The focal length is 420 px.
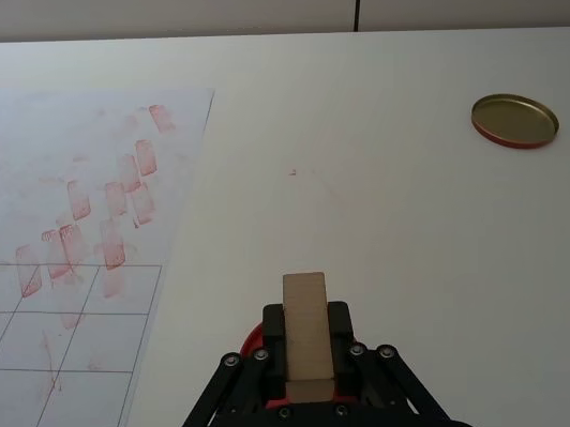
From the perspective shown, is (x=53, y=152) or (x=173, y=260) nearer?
(x=173, y=260)

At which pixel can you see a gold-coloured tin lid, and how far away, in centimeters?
(515, 121), 32.8 centimeters

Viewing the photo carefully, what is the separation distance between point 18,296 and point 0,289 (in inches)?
0.56

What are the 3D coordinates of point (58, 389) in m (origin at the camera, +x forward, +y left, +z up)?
(0.225, 0.119, -0.093)

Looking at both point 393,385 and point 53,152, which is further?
point 53,152

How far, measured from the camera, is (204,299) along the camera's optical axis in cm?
25.4

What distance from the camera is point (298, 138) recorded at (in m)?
0.33

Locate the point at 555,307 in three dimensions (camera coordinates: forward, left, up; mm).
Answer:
(234, -154, -54)

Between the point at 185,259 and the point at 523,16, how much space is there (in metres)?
0.41

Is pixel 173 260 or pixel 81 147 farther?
pixel 81 147

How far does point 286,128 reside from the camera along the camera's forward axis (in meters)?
0.34

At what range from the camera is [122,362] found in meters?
0.23

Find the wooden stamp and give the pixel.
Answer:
(305, 309)

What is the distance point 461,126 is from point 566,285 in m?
0.14

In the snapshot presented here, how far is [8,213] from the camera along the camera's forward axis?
0.30m

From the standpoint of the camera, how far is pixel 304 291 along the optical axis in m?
0.17

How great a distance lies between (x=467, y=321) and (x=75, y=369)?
217 mm

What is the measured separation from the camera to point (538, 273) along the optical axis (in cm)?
24.9

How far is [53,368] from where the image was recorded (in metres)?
0.23
